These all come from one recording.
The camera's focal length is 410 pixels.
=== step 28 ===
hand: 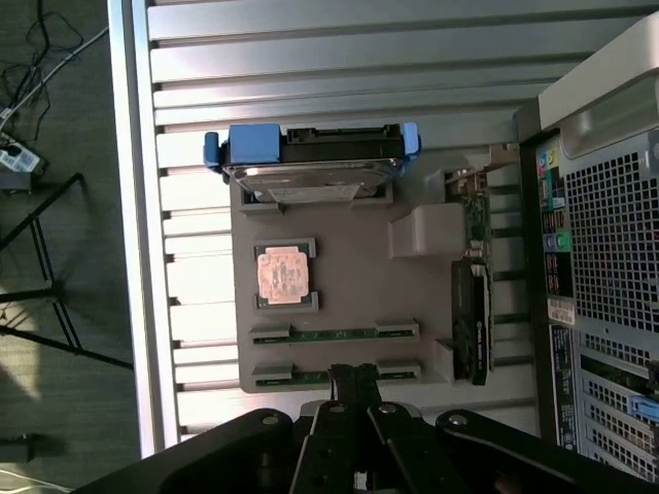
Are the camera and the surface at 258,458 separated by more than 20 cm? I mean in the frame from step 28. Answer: no
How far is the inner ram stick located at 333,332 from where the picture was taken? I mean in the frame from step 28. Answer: 36.0 cm
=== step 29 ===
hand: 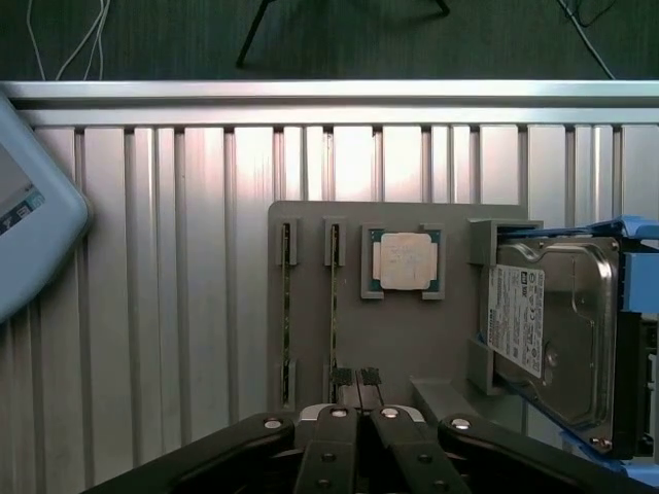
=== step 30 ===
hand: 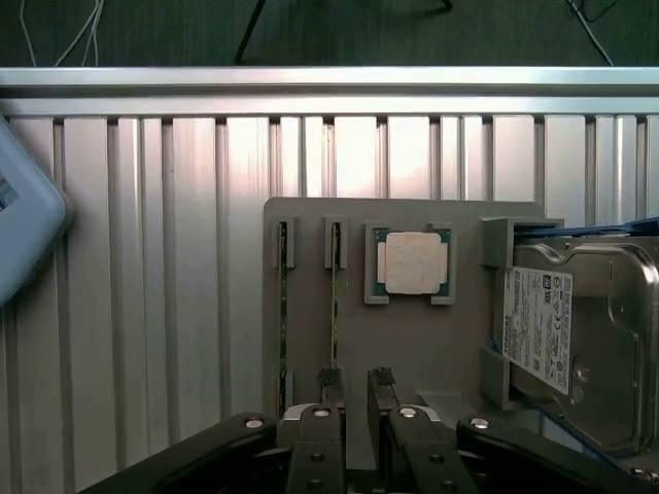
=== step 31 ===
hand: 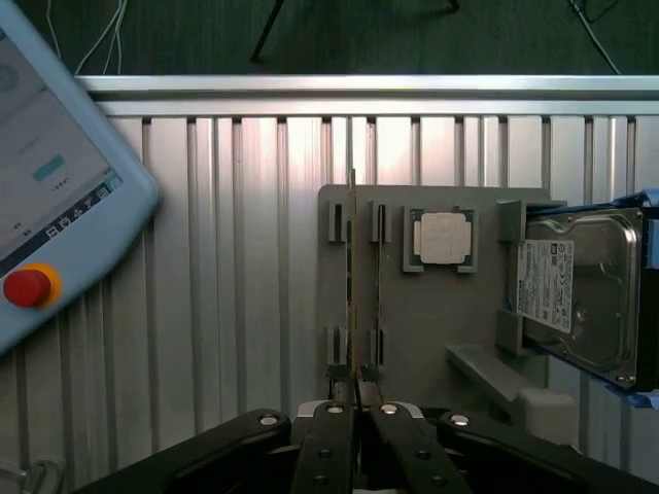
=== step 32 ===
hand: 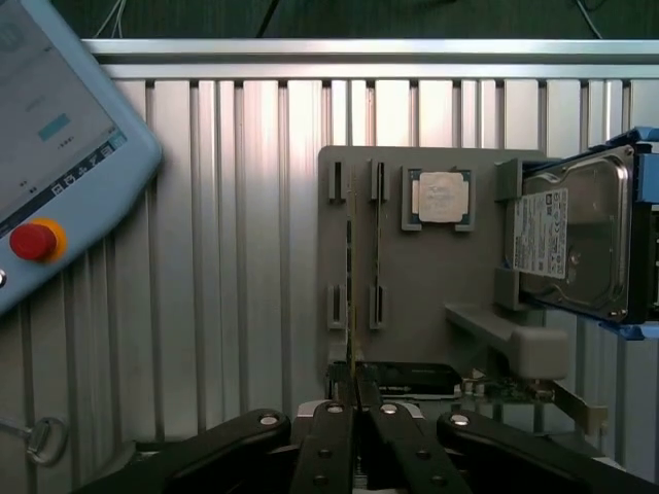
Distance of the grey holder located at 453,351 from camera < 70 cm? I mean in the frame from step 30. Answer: yes
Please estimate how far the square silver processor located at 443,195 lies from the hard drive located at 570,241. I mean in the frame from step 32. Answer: 11.2 cm
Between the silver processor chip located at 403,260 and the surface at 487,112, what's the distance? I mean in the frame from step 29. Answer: 14.2 cm
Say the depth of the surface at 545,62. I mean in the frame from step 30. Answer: 112.6 cm
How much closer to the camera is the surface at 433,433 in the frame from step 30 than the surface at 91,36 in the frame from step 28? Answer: 109.8 cm
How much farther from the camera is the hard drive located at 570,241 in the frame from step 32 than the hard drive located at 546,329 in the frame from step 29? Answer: 4.1 cm
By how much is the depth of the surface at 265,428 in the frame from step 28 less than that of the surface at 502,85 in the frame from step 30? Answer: 20.8 cm
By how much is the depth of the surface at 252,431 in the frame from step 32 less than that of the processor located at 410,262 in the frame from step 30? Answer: 18.8 cm
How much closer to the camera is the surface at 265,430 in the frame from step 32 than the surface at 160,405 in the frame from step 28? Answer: 28.0 cm
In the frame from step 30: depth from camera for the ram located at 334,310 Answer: 28.9 cm
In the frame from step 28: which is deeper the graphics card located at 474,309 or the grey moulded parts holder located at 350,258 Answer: the grey moulded parts holder
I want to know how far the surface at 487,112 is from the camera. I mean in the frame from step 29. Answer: 32.9 cm
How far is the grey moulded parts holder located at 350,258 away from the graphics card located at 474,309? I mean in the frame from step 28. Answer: 11.6 cm
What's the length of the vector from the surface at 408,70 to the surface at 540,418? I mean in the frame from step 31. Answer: 113.2 cm
